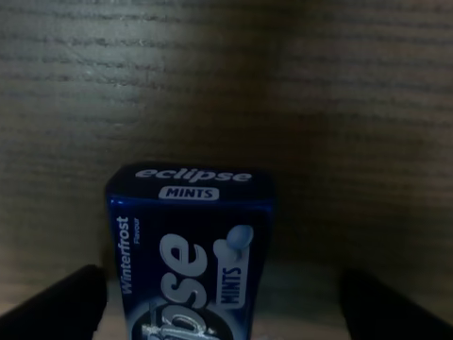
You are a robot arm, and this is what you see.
Prompt: How far apart are the jaw tips and the blue mint pack @ column 191, row 212 (inches)?
Response: 1.6 inches

